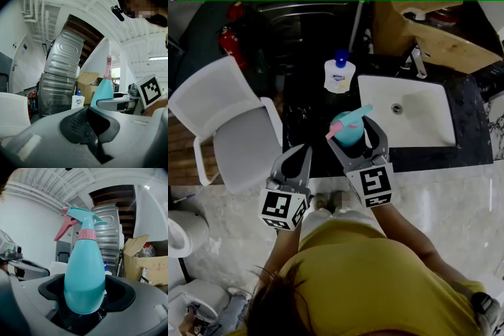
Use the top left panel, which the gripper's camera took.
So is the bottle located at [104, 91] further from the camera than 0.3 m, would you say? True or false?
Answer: false
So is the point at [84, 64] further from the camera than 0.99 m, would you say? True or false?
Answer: true
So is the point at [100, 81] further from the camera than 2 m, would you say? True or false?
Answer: false
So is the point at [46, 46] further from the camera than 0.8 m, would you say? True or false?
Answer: true
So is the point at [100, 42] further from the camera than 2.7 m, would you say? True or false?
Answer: false
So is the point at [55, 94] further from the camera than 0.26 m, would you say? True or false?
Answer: true
